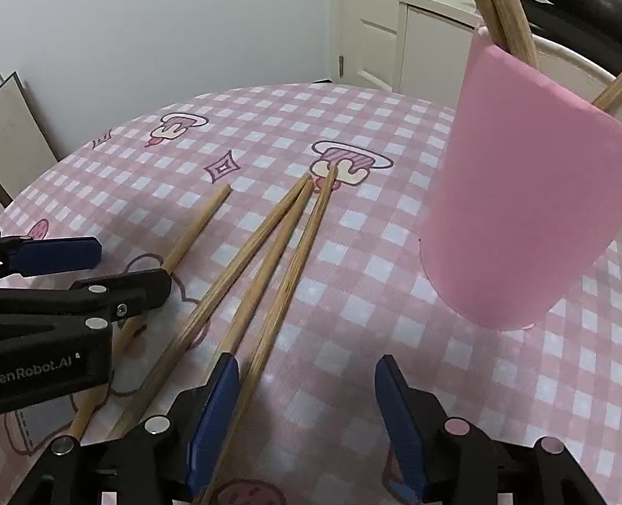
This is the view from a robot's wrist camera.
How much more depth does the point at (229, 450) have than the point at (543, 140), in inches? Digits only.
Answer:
1.5
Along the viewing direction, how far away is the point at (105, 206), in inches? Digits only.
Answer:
7.8
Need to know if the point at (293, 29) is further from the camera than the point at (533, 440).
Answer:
yes
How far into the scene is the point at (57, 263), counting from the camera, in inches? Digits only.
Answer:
5.6
